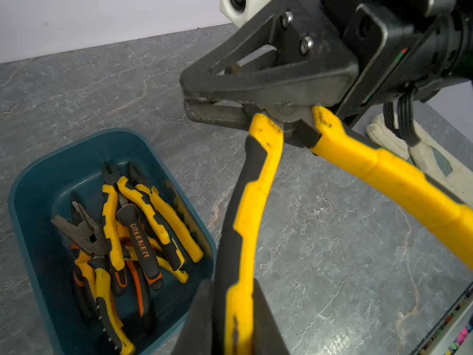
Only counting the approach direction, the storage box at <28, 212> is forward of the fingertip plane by 0.140m.
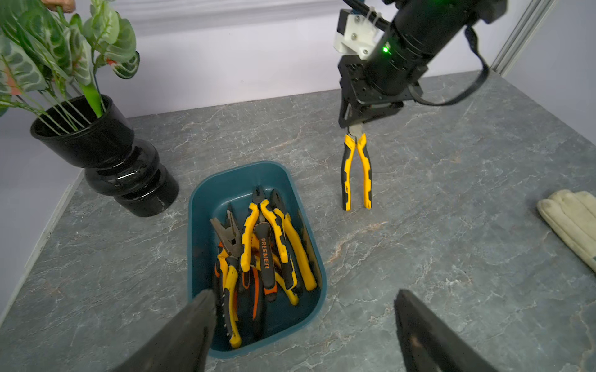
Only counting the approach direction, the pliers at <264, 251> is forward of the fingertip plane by 0.148m.
